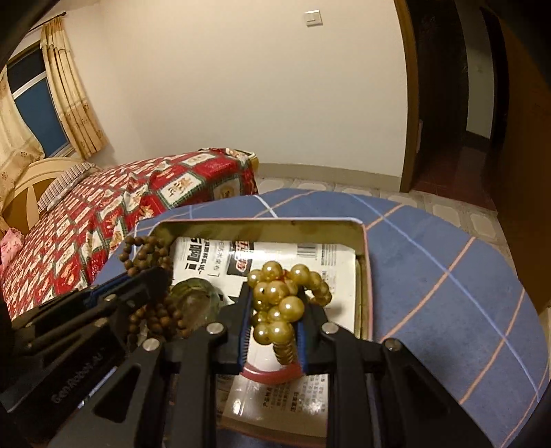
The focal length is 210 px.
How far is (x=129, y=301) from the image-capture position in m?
0.097

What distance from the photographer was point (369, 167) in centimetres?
112.6

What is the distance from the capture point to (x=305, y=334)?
7.7 cm

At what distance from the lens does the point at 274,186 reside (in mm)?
1419

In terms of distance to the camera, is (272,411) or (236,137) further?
(236,137)

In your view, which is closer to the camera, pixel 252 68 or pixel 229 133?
pixel 252 68

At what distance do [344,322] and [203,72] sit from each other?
61.16 inches

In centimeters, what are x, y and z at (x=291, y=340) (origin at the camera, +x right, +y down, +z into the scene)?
(1.0, 4.7, 8.6)

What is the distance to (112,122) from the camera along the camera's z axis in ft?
4.748

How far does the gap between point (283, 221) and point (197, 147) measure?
1.701m

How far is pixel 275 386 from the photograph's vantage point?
11.5cm

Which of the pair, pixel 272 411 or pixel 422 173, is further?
pixel 422 173

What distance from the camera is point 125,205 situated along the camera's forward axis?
34.5 cm

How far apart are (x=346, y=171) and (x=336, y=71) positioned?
62.5cm

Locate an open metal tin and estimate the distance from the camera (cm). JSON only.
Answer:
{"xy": [261, 226], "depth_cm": 17.6}

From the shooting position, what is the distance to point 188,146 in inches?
63.20

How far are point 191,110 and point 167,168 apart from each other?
3.929 ft

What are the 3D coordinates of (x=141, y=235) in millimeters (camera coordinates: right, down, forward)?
(-180, 0, 260)
